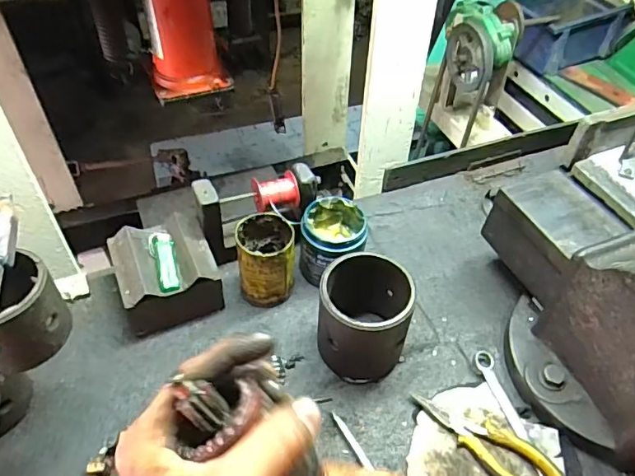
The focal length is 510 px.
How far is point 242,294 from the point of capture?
72.8 cm

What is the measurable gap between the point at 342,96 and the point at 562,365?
0.822 meters

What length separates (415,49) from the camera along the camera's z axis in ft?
2.766

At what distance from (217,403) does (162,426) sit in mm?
28

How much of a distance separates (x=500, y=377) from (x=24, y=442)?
0.574 metres

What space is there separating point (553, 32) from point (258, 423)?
127.7 centimetres

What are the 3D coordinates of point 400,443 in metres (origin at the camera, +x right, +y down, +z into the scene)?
(0.098, 0.240, 0.597)

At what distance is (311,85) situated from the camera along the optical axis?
117.6cm

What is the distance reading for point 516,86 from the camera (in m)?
1.425

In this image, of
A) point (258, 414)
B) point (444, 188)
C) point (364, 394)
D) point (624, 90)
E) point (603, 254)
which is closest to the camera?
point (258, 414)

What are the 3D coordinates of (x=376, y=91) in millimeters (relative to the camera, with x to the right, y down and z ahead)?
(103, -254, 882)

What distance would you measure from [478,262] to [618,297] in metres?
0.286

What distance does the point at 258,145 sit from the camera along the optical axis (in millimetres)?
1633

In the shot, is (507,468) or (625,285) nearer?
(625,285)

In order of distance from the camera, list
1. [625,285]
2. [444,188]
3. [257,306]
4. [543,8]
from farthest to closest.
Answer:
1. [543,8]
2. [444,188]
3. [257,306]
4. [625,285]

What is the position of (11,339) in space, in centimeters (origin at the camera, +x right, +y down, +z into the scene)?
(-26.4, 8.8, 45.0)

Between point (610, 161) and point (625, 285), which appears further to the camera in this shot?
point (610, 161)

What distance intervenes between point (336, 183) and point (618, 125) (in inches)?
27.10

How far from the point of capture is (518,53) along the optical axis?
134.0cm

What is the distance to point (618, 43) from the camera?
1.268 m

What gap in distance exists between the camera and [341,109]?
4.115ft

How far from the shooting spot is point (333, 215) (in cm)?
75.8

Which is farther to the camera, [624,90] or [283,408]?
[624,90]
